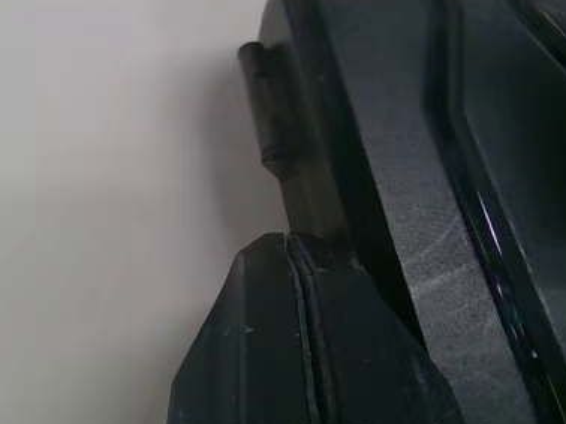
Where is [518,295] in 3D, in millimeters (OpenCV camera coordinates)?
(34, 12, 89)

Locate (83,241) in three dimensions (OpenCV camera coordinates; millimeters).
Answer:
(-37, 6, 107)

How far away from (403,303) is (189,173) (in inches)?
2.05

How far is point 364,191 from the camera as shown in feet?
0.313

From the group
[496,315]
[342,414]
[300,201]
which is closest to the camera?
[342,414]

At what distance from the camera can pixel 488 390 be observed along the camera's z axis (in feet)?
0.272

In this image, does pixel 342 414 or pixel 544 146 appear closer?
pixel 342 414

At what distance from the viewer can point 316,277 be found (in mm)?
73

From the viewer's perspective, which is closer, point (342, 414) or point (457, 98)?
point (342, 414)

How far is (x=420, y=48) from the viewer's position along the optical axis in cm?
11.0

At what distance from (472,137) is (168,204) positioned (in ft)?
0.185

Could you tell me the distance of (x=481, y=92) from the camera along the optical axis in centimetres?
10.8

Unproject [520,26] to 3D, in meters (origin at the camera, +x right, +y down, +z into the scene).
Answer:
(0.046, -0.036, 0.119)

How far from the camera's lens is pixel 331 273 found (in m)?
0.073

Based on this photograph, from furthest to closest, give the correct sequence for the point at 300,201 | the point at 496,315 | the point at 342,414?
1. the point at 300,201
2. the point at 496,315
3. the point at 342,414

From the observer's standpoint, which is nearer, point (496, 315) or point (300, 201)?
point (496, 315)

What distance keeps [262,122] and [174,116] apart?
21mm

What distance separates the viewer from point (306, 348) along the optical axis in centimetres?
6.4

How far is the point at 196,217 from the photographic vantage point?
0.115 m

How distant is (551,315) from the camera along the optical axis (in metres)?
0.088

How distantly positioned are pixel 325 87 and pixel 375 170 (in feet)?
0.060

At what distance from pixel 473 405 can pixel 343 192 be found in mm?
36
